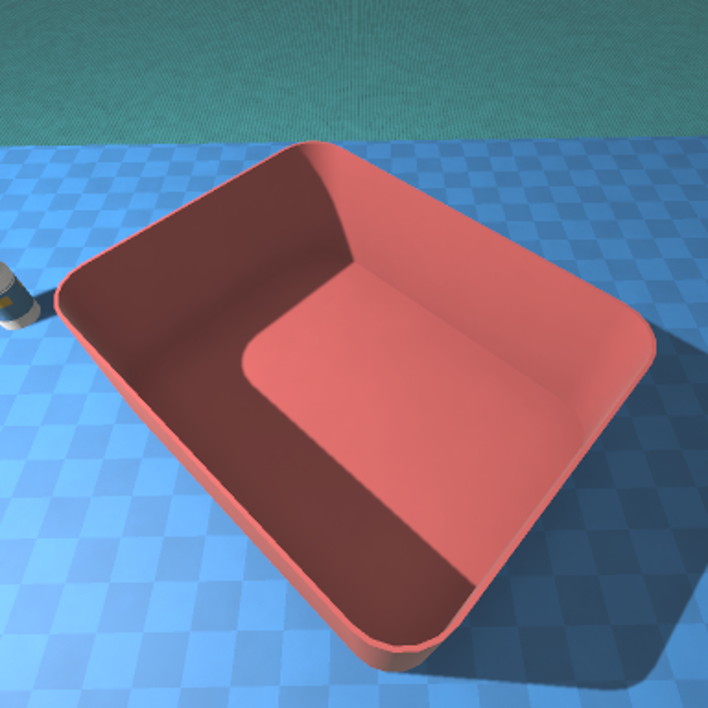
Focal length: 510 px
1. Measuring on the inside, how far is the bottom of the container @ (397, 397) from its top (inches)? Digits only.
5.7
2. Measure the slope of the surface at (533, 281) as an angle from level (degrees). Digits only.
90
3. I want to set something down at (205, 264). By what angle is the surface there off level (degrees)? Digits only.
90
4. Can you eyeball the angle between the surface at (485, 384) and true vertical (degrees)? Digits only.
90
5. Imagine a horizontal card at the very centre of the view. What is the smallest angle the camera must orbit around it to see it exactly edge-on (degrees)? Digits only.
55
